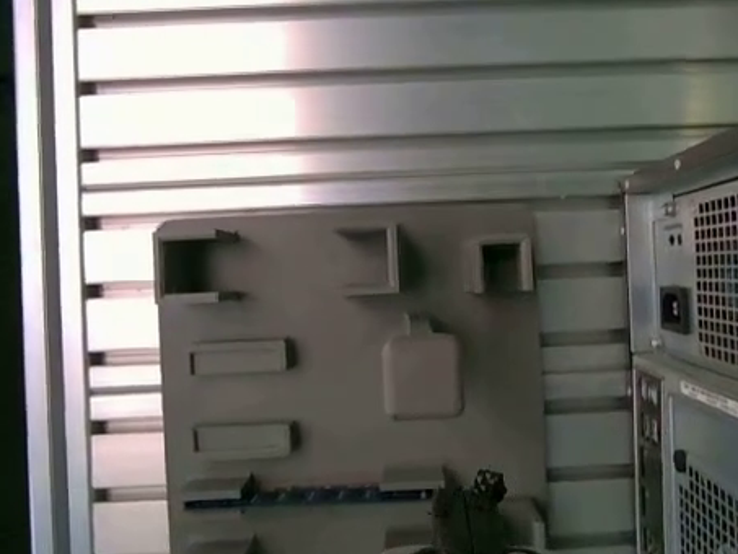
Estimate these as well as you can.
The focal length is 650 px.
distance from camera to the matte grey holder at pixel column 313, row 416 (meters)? 0.373
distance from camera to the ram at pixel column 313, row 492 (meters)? 0.367
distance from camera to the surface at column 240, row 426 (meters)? 0.369
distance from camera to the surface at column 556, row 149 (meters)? 0.370
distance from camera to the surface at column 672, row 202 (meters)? 0.325
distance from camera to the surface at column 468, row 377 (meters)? 0.368
